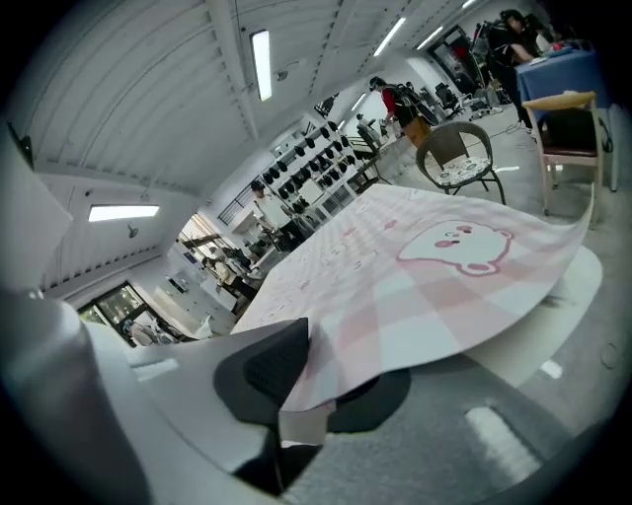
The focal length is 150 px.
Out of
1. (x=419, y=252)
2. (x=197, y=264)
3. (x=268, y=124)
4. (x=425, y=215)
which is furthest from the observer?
(x=197, y=264)

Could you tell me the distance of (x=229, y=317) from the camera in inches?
118.03

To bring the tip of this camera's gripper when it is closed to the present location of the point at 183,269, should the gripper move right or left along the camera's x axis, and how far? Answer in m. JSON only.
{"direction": "left", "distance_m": 3.594}

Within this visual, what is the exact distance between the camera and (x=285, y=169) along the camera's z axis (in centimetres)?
268.7

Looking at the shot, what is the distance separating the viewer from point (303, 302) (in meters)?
0.325

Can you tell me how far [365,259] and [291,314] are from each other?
218mm

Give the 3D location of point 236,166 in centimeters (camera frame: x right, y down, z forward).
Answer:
(-184.0, -185.9, 294.0)

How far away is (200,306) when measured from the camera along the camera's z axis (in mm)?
2553

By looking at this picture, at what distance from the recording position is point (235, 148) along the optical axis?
2765 mm

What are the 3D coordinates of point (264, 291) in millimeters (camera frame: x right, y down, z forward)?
(-247, 206, 664)

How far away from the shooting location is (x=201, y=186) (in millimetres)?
2841

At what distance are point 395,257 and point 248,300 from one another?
150.79 inches

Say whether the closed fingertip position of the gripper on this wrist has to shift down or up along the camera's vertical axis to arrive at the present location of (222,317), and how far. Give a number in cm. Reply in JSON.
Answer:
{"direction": "down", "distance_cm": 149.7}

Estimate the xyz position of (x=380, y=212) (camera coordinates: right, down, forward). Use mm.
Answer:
(165, -91, 368)

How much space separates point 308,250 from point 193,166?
312.3cm

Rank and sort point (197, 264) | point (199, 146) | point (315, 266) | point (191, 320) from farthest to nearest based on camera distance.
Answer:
point (197, 264), point (191, 320), point (199, 146), point (315, 266)

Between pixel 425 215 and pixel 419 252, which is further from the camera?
pixel 425 215

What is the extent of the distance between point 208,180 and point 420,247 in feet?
13.352

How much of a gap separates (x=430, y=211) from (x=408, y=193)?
130 mm

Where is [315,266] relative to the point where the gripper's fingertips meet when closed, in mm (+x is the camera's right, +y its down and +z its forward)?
(3, -2, 287)

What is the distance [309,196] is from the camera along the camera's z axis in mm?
1949

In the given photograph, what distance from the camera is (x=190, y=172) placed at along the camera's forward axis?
2.163m

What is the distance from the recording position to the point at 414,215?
0.258 meters

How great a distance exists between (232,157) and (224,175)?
1.474ft

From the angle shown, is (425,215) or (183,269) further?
(183,269)

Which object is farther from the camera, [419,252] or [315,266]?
[315,266]

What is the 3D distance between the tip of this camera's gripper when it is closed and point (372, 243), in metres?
0.196
